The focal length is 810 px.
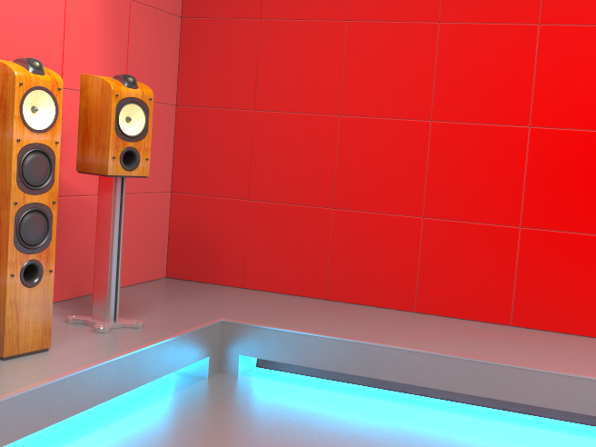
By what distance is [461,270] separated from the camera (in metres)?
4.08

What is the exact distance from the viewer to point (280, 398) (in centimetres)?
343

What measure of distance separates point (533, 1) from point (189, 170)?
2091 millimetres

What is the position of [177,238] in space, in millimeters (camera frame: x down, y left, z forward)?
(86, 695, 4714)

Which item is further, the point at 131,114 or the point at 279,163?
the point at 279,163

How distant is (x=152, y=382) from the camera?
3.55 m

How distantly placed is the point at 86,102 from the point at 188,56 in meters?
1.35

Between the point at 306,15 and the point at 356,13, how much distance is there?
28cm

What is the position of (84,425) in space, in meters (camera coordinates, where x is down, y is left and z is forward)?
(0.73, 0.77, 2.98)

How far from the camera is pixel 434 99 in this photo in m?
4.09

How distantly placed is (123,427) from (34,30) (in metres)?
1.75

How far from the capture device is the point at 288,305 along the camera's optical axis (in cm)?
416

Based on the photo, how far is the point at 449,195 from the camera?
409 centimetres

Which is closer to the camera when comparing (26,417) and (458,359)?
(26,417)

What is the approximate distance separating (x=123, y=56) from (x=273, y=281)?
1436 millimetres

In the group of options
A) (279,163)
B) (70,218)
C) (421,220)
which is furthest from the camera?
(279,163)

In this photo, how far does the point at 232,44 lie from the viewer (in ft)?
14.8

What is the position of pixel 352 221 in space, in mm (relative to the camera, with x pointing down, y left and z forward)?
(-12, -290, 4299)

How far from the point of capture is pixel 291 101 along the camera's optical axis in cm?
439

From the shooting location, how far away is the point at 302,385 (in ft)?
11.9

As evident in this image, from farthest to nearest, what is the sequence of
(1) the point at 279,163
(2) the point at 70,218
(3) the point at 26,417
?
(1) the point at 279,163
(2) the point at 70,218
(3) the point at 26,417

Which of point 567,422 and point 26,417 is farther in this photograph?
point 567,422

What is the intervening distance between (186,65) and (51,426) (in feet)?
7.71
